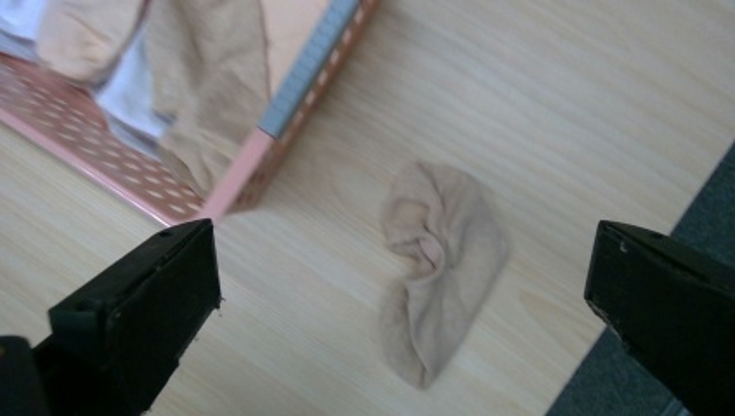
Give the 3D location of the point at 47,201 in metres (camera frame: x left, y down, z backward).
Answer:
(0.239, -0.004, -0.280)

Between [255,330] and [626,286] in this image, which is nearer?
[626,286]

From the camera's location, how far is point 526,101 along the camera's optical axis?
25.0 cm

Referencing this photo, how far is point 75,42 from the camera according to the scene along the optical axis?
0.249 metres

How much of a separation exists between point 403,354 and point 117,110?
0.800ft

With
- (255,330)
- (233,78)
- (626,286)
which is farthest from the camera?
(255,330)

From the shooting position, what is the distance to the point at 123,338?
0.058 metres

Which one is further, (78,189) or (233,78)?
(78,189)

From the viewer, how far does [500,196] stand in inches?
9.94

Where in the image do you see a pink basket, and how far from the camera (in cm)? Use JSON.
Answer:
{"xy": [260, 156], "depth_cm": 18.1}

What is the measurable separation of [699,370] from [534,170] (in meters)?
0.204

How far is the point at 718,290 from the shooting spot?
0.188 ft

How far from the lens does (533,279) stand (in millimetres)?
252

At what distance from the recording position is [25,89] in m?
0.237

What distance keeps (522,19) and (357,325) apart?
0.768ft

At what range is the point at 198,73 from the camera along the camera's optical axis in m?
0.239

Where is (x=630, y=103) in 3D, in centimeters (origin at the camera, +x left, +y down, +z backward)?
(-17.2, -6.8, -24.4)

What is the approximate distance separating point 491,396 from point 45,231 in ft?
1.134
